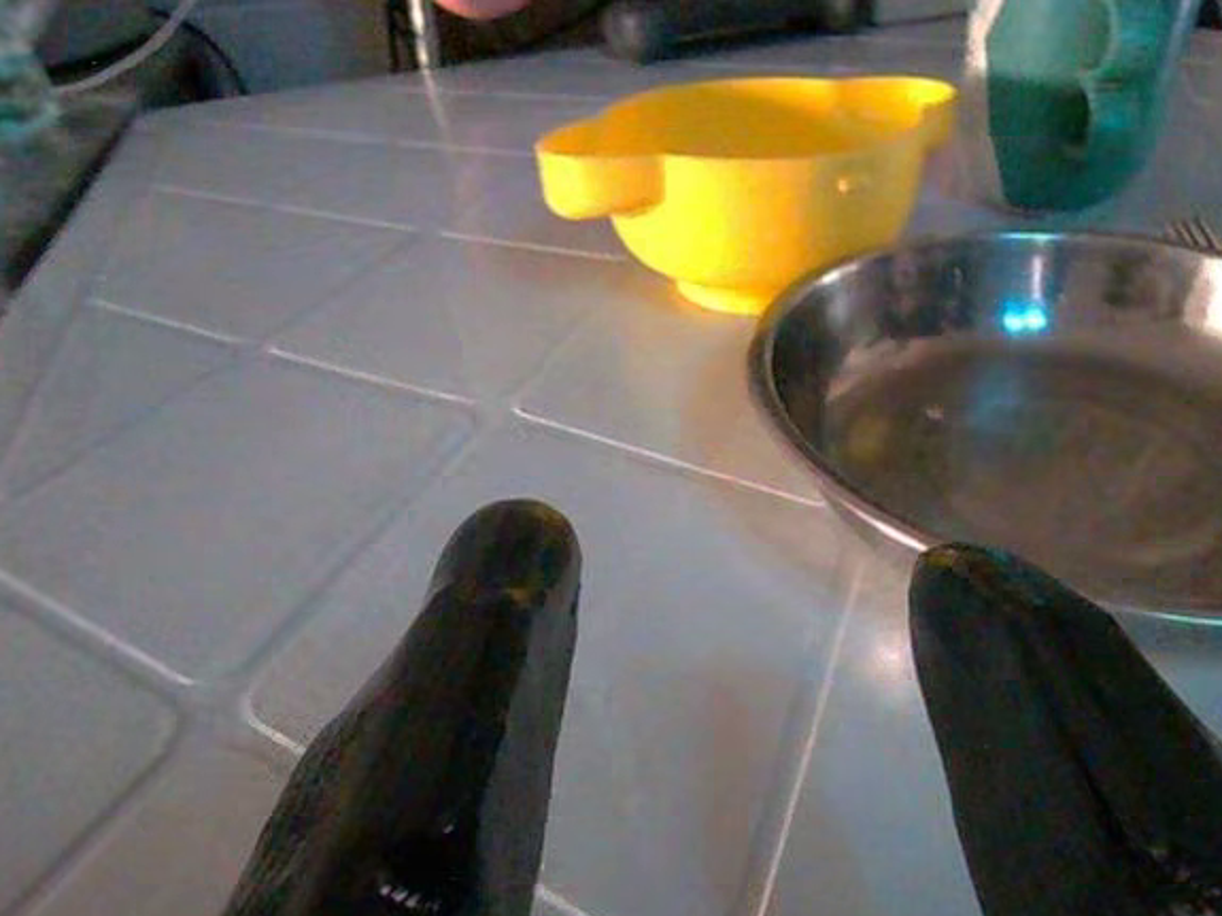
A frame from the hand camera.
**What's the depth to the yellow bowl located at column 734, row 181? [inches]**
9.1 inches

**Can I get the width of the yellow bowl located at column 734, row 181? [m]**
0.108 metres

